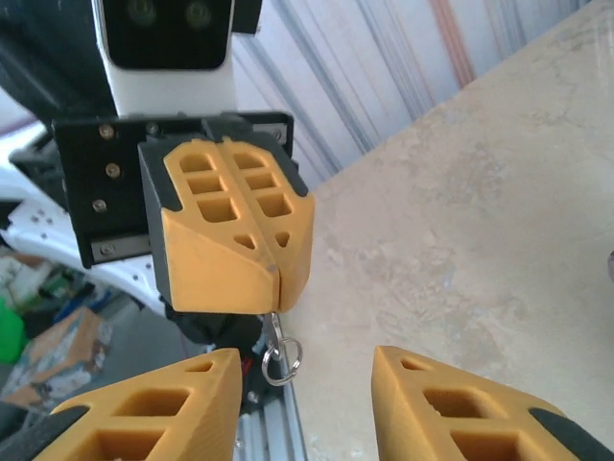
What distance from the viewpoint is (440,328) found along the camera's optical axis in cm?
38.9

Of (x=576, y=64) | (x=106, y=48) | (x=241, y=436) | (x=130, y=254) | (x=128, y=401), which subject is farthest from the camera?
(x=576, y=64)

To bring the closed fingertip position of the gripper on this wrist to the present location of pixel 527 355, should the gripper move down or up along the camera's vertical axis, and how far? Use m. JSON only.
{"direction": "down", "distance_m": 0.078}

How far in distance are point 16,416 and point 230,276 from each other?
0.91 meters

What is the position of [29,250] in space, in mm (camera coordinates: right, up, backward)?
(-309, -25, -420)

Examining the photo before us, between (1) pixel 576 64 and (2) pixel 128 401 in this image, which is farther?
(1) pixel 576 64

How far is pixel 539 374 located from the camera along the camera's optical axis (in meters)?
0.31

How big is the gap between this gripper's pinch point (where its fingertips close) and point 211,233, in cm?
4.4

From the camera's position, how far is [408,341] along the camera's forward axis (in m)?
0.40

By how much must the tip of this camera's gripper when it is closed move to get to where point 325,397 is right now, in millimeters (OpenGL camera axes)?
(22, -150, -317)

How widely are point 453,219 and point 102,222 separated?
0.42 meters

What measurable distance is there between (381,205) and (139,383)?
52.3cm

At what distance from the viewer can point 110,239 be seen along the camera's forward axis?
16.2 cm

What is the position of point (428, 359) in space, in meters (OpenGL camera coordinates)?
(0.027, -0.029, -0.084)

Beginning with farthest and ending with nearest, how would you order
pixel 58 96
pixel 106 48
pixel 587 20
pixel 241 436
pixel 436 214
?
pixel 587 20
pixel 436 214
pixel 241 436
pixel 58 96
pixel 106 48

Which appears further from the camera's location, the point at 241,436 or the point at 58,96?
the point at 241,436

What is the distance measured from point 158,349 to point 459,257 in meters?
0.51

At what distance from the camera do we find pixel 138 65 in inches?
5.33

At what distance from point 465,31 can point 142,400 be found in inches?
30.43

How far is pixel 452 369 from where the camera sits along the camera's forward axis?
78mm

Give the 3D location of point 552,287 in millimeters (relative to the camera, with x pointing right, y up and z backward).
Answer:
(233, -56, -353)

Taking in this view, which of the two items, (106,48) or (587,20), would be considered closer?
(106,48)

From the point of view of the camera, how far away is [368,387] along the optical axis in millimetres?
390

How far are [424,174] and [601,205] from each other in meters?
0.23

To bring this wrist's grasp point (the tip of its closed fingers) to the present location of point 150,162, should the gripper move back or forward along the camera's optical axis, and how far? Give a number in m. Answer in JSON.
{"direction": "forward", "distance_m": 0.028}

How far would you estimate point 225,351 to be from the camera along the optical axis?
8.8 cm

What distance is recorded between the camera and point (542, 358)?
1.048 feet
